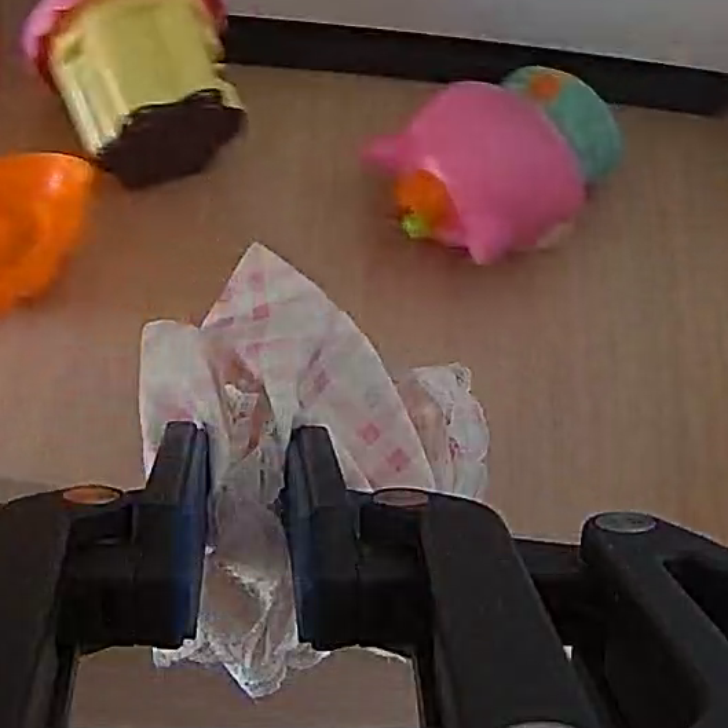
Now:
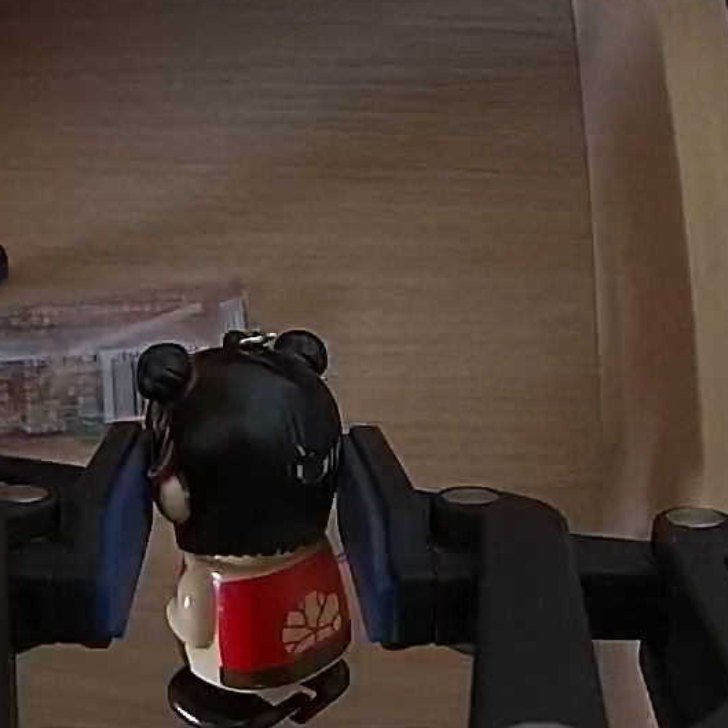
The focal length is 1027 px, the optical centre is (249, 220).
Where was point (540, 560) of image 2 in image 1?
on the gripper
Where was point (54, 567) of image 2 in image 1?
on the gripper
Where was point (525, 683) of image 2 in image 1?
on the gripper
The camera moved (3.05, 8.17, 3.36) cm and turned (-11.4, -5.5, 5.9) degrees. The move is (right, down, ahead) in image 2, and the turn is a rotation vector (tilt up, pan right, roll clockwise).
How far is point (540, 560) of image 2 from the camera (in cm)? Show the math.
In image 1: it moves with the camera, so can't triangulate
Estimated depth ≈ 8.2 cm
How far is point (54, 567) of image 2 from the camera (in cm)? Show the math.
In image 1: it moves with the camera, so can't triangulate
Estimated depth ≈ 8.9 cm
